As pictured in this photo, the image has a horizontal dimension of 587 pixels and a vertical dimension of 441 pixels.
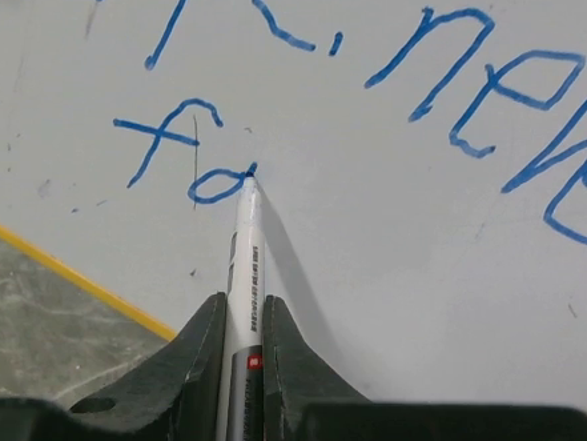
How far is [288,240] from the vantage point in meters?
0.182

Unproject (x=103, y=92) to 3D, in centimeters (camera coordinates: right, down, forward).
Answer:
(-6.7, -4.5, 18.3)

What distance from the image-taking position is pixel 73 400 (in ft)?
1.050

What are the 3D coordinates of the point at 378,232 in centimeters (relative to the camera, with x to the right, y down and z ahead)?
(2.8, 0.4, 17.4)

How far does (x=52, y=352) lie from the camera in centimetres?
32.5

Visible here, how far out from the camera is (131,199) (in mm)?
191

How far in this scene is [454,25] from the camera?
154 mm

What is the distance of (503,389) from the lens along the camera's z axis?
0.178 m

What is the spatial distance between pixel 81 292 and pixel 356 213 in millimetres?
230

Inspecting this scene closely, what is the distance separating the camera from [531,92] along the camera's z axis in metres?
0.155

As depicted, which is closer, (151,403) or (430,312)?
(151,403)

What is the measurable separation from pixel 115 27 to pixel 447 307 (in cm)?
14.6

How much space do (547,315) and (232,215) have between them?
0.109 metres

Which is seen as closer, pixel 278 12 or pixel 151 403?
pixel 151 403

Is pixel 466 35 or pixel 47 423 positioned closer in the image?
pixel 47 423

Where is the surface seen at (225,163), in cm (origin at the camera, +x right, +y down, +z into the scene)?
(-2.3, -2.0, 18.0)

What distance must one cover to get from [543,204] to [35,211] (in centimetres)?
18.2

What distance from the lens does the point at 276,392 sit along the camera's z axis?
8.2 cm

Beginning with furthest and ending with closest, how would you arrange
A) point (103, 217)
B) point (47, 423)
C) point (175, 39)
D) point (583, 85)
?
point (103, 217) > point (175, 39) > point (583, 85) > point (47, 423)

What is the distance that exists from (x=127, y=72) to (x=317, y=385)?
0.136 m

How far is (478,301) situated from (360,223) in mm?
46

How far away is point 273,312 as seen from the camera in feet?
0.431

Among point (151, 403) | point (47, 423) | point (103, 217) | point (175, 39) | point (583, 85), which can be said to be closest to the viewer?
point (47, 423)
